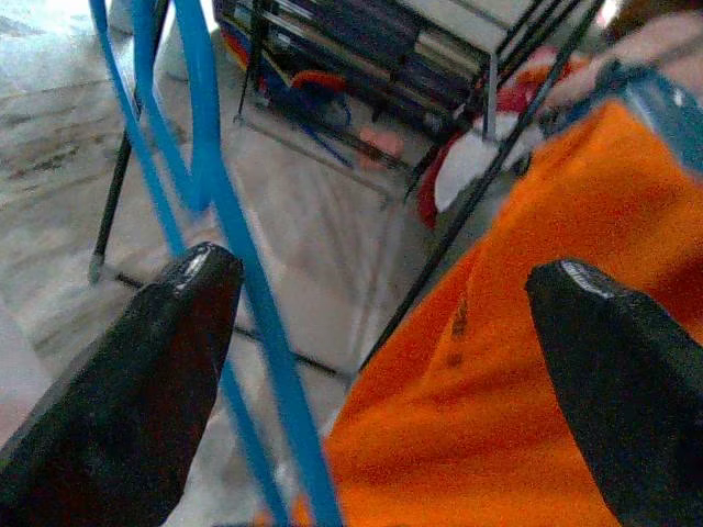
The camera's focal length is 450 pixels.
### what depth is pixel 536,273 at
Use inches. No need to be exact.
4 in, roughly.

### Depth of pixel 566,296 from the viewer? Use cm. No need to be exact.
Looks like 9 cm.

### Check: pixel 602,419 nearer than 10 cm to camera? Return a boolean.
True

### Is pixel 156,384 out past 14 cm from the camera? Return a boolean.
False

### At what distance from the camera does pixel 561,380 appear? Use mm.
About 87 mm.

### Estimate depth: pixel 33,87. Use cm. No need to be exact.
Approximately 99 cm.

